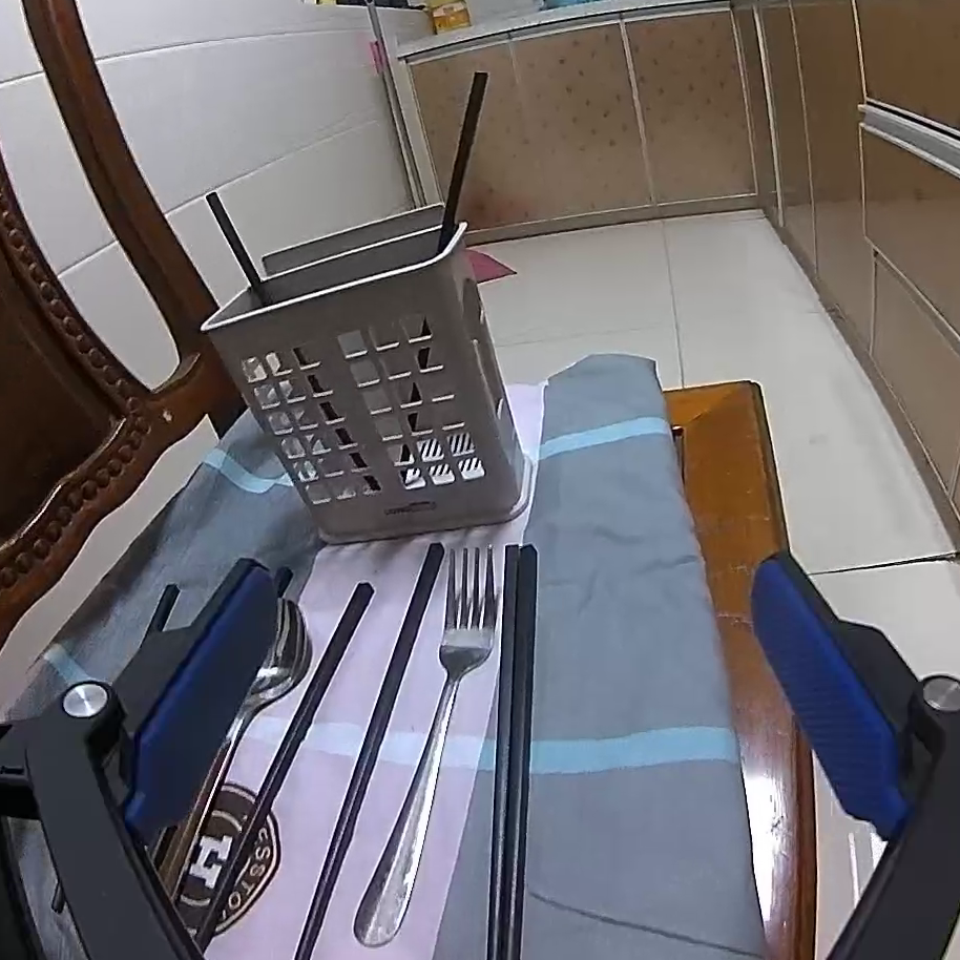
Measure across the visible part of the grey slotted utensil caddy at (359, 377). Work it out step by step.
True span ≈ 18.0 cm
Opposite edges: (322, 238), (402, 535)
Apparent span = sqrt((402 - 322)^2 + (535 - 238)^2) = 308 px
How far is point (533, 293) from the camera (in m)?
1.840
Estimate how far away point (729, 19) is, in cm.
178.0
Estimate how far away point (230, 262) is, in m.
1.132
